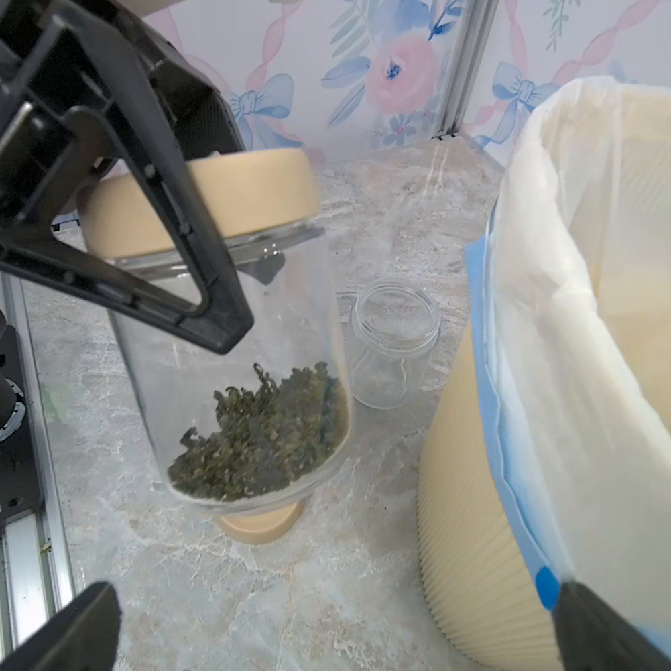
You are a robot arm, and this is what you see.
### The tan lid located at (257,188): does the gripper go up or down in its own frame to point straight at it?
up

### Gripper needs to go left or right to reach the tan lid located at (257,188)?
left

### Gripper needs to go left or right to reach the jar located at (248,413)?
left

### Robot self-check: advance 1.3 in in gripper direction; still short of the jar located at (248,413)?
yes

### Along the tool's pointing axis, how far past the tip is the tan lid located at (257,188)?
0.082 m

